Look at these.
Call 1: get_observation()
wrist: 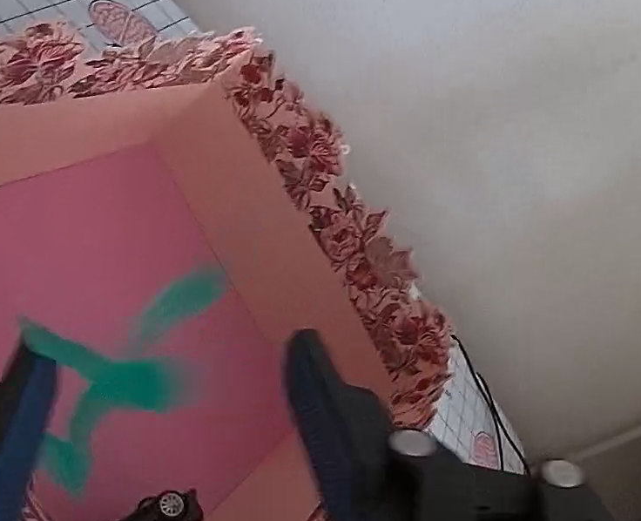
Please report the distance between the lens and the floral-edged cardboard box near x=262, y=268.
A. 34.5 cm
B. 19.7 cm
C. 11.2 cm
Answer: A
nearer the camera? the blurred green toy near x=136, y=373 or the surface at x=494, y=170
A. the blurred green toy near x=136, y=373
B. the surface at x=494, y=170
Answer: A
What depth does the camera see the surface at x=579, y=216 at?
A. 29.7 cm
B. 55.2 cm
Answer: B
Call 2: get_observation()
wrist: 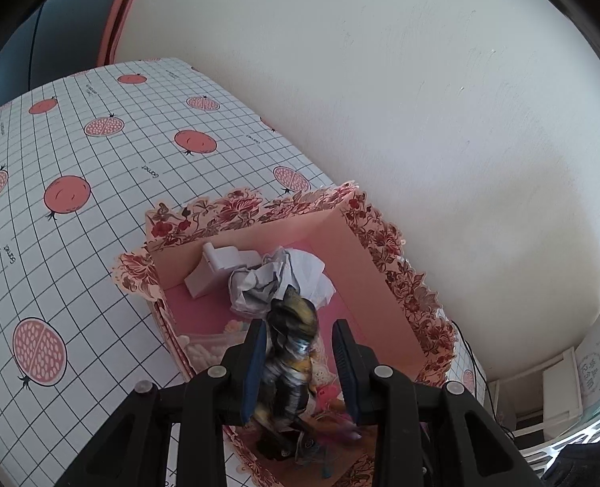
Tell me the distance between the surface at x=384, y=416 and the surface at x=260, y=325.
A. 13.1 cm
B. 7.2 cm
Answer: B
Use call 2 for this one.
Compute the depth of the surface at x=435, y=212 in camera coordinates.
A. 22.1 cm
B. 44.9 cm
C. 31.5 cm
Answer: B
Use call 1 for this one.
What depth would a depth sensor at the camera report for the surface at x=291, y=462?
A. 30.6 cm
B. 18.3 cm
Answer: A
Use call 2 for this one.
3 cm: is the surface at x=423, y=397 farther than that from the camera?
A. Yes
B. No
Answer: A
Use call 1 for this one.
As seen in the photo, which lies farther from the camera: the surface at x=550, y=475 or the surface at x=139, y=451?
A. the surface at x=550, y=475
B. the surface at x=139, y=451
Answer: B
